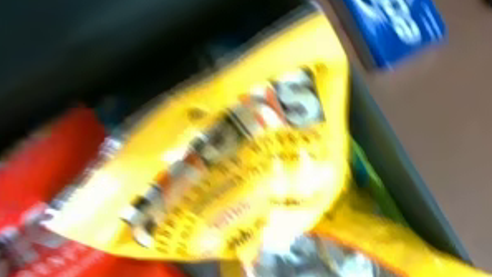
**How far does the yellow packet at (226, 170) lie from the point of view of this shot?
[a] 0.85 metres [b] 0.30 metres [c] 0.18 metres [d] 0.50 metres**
[c]

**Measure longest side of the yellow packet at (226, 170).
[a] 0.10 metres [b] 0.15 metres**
[a]

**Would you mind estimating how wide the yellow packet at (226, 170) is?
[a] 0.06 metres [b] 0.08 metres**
[a]

